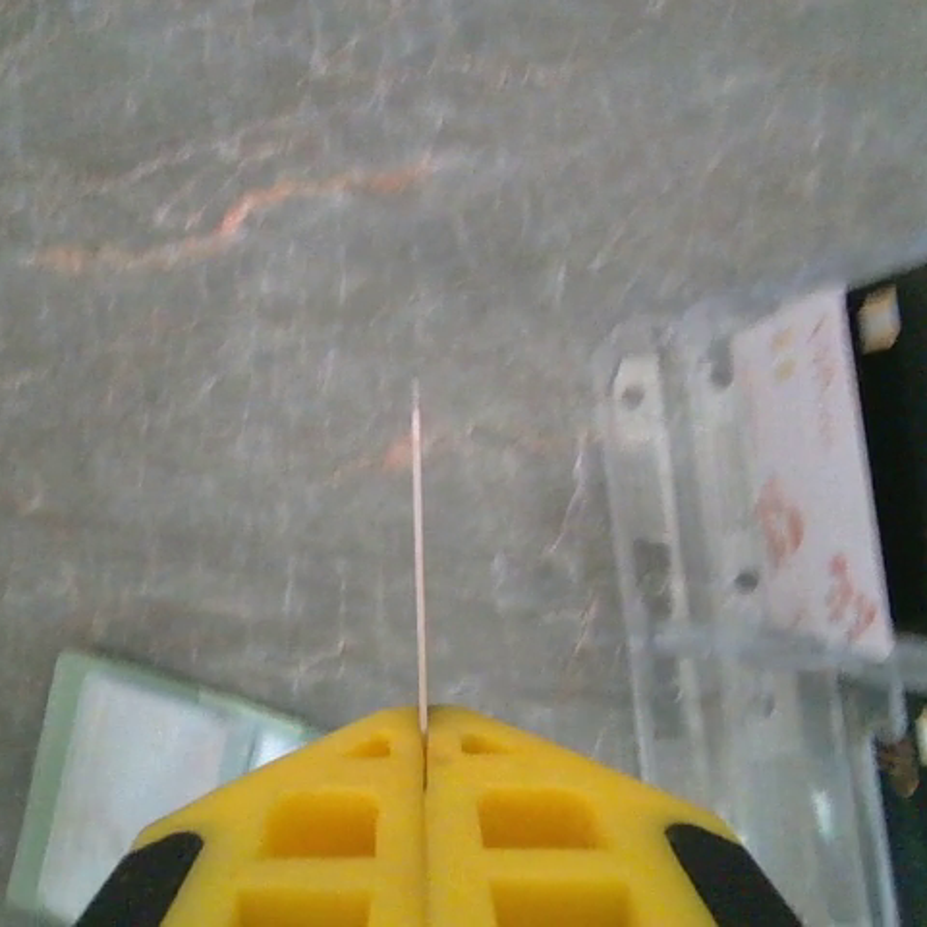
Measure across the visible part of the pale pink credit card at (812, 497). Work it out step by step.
Real span ≈ 8.8 cm
Opposite edges: (785, 305), (834, 644)
Span in pixels = sqrt((834 - 785)^2 + (644 - 305)^2) = 343 px
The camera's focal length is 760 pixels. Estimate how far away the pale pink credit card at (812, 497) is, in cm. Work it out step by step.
Depth = focal length * real span / span in pixels = 760 * 8.8 / 343 = 19.5 cm
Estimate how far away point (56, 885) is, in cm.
28.7
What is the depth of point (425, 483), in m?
0.27
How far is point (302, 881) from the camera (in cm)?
5.8
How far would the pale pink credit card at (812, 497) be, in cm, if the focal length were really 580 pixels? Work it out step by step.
Depth = focal length * real span / span in pixels = 580 * 8.8 / 343 = 14.9 cm
